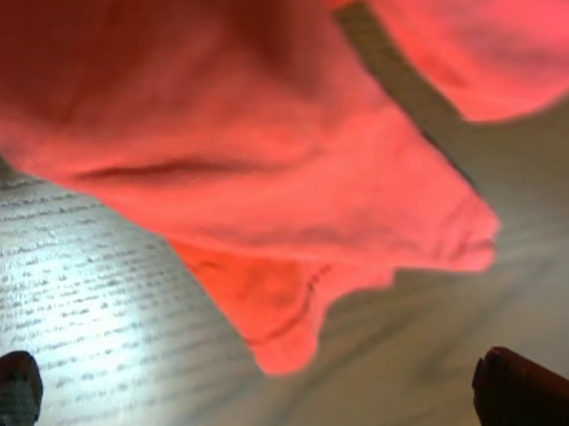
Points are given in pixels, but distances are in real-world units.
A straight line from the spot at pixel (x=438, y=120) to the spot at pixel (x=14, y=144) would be 15 centimeters long.
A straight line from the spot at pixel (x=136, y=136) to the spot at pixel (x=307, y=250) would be 8 centimeters long.
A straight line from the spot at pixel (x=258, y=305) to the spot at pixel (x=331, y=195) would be 5 centimeters long.
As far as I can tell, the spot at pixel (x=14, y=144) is 11 centimeters from the camera.
